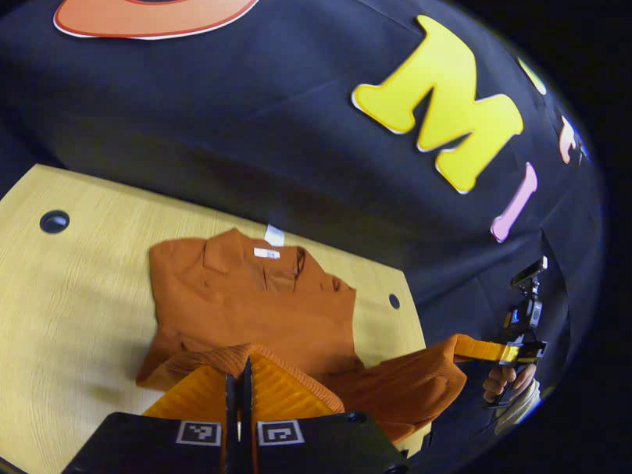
**Which is nearer to us in this shot, the surface at (237, 429) or the surface at (348, 227)?**
The surface at (237, 429) is closest.

**If I'm looking through this camera, how far away is the surface at (273, 147)?**
Estimated at 0.323 m.

**If I'm looking through this camera, how far away is the surface at (386, 119)?**
0.304 m, roughly.

**How much farther away does the surface at (55, 283) sit than the surface at (110, 83)?**
The gap is 0.046 m.

**Find the distance between the surface at (437, 330) and the camera.**
The surface at (437, 330) sits about 0.919 m away.

**Find the distance between the surface at (55, 283) and the surface at (273, 147).**
About 0.408 m, straight-line.

